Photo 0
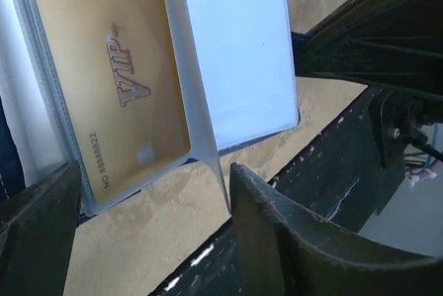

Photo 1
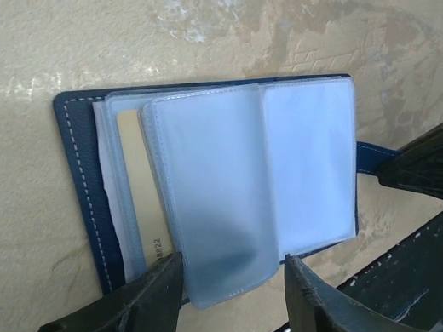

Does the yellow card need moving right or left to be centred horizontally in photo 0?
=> Right
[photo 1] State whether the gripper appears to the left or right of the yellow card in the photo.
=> Right
